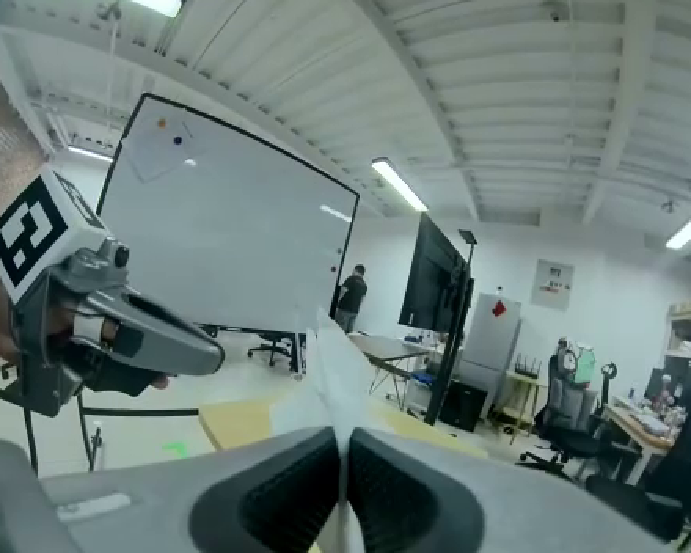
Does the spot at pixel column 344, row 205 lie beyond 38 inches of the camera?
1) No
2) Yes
2
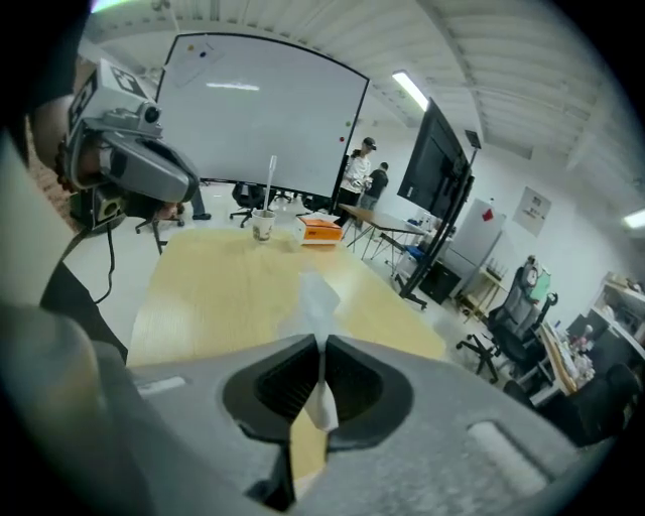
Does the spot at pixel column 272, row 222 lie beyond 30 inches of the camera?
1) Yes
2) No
2
